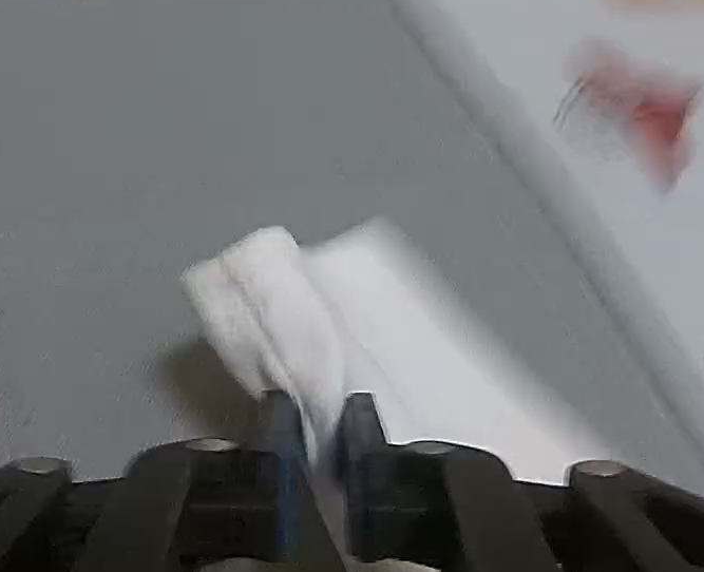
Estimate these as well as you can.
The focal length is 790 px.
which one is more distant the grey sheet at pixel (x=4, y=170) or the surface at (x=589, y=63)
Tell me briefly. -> The farther one is the surface at (x=589, y=63).
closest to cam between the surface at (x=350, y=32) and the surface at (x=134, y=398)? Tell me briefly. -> The surface at (x=134, y=398).
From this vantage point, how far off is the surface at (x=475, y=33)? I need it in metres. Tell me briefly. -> The camera is 0.307 metres from the surface at (x=475, y=33).
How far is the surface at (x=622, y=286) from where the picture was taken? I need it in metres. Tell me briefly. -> Depth: 0.246 metres.
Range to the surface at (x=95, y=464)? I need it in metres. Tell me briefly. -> Depth: 0.182 metres.
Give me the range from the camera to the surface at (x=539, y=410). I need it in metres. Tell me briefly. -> 0.214 metres.
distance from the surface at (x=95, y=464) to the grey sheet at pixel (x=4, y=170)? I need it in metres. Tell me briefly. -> Somewhere around 0.101 metres.
